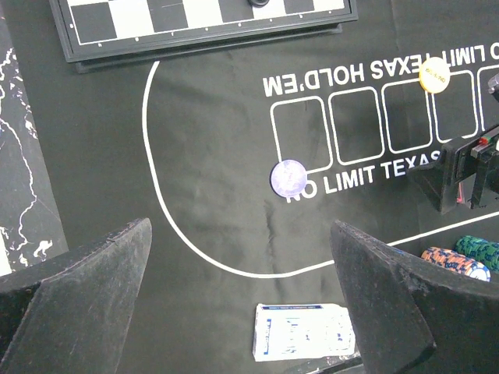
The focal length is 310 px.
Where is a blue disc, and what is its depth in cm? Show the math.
Pixel: (288, 177)
Endpoints: (288, 160), (288, 197)
Span in the image = 197 - 160 = 37 px
True span ~ 4.7 cm
Depth = focal length * true span / span in the image = 310 * 4.7 / 37 = 39.4 cm
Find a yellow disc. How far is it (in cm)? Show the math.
Pixel: (433, 70)
Endpoints: (434, 57), (434, 93)
Span in the image = 93 - 57 = 36 px
True span ~ 4.9 cm
Depth = focal length * true span / span in the image = 310 * 4.9 / 36 = 42.2 cm
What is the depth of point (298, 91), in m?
0.38
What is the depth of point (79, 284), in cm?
8.8
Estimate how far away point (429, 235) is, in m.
0.44
